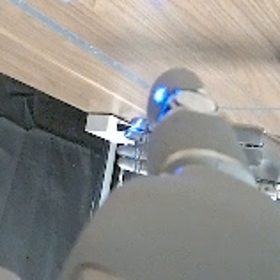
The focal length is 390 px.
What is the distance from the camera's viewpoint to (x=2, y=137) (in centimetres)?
92.5

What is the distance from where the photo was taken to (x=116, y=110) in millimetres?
1015

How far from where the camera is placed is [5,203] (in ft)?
3.21

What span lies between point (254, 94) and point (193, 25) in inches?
10.75

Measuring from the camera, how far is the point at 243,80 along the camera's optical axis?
27.61 inches

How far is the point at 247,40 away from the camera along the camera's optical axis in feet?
1.83

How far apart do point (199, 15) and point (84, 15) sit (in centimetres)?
12.9

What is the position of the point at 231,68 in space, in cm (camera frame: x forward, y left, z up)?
(65.1, -11.5, 9.5)

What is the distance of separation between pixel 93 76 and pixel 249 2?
34.3cm

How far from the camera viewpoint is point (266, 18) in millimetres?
502

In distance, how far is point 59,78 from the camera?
78.9cm

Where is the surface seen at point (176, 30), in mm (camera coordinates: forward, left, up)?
(542, -37, 125)

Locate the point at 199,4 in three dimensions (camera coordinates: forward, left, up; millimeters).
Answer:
(474, -55, 134)

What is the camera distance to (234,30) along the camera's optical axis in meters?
0.54

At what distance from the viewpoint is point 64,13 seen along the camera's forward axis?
505 millimetres
